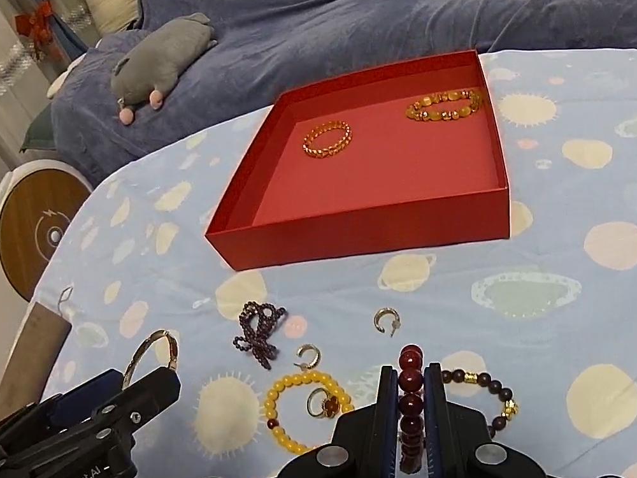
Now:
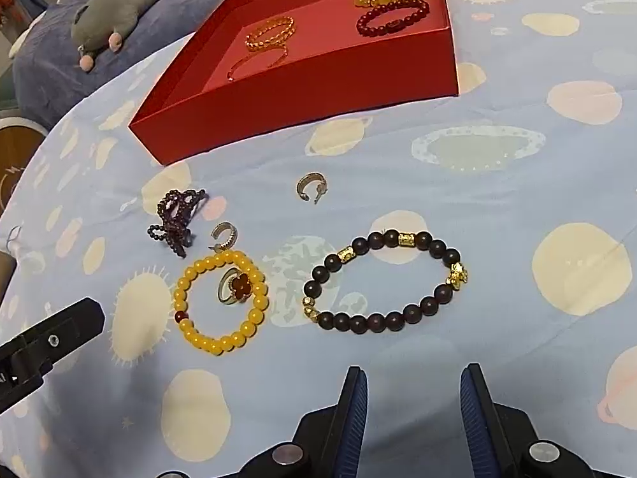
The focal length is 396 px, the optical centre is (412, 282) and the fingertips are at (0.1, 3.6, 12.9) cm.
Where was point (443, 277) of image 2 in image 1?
[499, 410]
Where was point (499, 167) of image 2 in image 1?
[543, 315]
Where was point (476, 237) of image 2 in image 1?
[525, 376]
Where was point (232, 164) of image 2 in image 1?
[307, 285]
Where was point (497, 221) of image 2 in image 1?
[541, 363]
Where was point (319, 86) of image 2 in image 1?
[387, 225]
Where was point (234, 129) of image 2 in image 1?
[306, 250]
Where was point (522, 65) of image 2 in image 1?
[564, 205]
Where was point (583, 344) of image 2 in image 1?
[601, 461]
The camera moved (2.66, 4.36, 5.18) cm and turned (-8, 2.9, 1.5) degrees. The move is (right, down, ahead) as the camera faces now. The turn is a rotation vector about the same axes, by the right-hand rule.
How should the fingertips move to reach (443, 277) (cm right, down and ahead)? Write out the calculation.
Same point in image 1: (499, 410)
Lens distortion: too large to triangulate
Depth ≈ 17.6 cm
Right of the camera = (x - centre x) × depth / focal length = (443 - 412) × 17.6 / 396 = 1.4 cm
Down from the camera = (y - centre y) × depth / focal length = (277 - 282) × 17.6 / 396 = -0.2 cm
From the fingertips = (right, down, depth) - fingertips = (1.4, -0.2, 17.6) - (0.1, 3.6, 12.9) = (1.3, -3.8, 4.7) cm
Is that point where the fingertips would close? no
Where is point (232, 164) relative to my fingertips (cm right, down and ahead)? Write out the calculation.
Same point in image 1: (307, 285)
Lens distortion: too large to triangulate
Depth ≈ 24.5 cm
Right of the camera ≈ -12.4 cm
Down from the camera ≈ -8.1 cm
From the fingertips = (right, down, depth) - fingertips = (-12.4, -8.1, 24.5) - (0.1, 3.6, 12.9) = (-12.5, -11.7, 11.6) cm
Is that point where the fingertips would close? no
